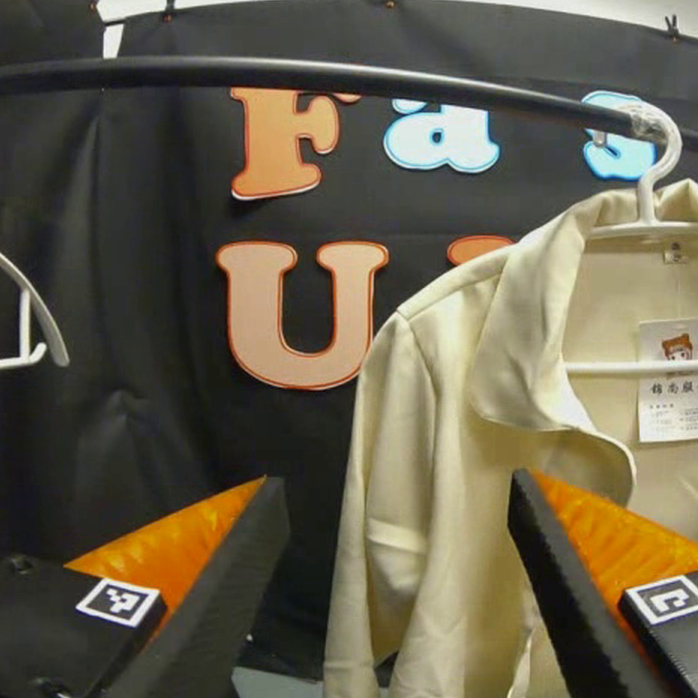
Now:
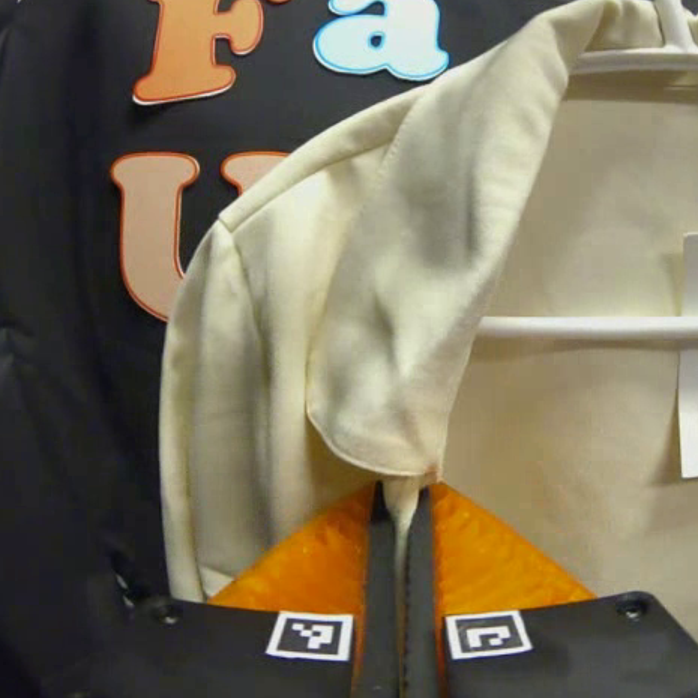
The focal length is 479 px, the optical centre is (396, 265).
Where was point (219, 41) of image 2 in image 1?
[303, 140]
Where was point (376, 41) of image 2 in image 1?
[436, 137]
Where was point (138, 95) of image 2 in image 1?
[237, 190]
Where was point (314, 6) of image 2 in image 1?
[380, 106]
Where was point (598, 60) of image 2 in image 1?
[601, 232]
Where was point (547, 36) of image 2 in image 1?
[572, 224]
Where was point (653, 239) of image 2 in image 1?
[626, 325]
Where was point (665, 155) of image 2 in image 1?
[637, 288]
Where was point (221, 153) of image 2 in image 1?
[315, 243]
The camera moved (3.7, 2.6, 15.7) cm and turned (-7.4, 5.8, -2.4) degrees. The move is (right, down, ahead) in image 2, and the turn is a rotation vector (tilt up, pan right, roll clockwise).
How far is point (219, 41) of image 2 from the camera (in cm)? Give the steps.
In image 1: (303, 140)
Lens distortion: too large to triangulate
Depth by eye ≈ 70.2 cm
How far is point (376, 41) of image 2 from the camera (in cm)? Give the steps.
In image 1: (436, 137)
Lens distortion: too large to triangulate
Depth by eye ≈ 73.0 cm
